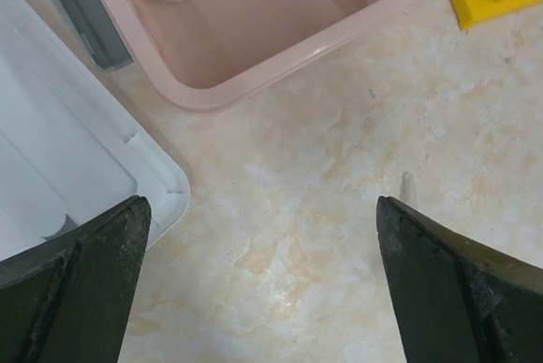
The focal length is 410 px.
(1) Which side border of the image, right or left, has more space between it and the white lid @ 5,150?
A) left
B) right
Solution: B) right
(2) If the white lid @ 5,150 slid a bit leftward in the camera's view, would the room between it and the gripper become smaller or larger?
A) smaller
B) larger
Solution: B) larger
